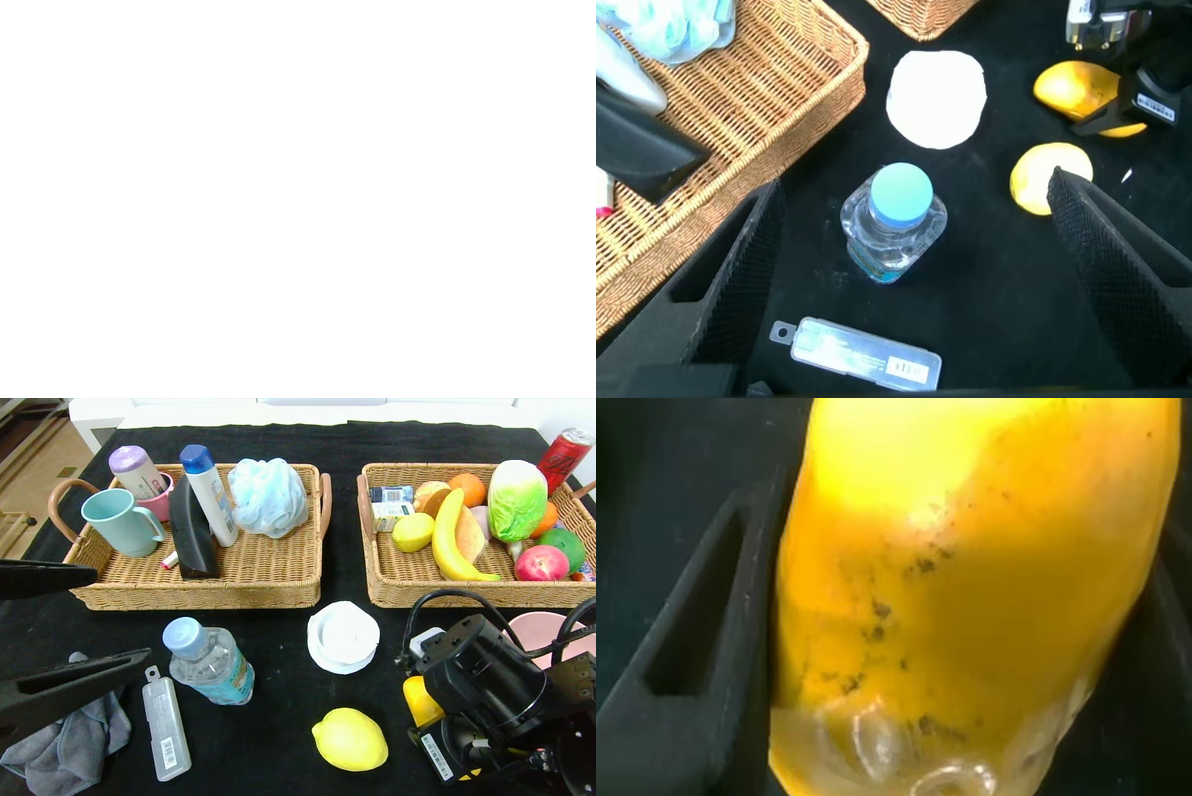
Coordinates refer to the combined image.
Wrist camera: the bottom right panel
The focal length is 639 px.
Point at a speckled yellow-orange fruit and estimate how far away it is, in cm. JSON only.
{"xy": [973, 502], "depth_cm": 8.5}
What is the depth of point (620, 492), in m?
0.130
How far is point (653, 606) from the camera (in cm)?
14.2
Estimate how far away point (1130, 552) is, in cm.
9.3
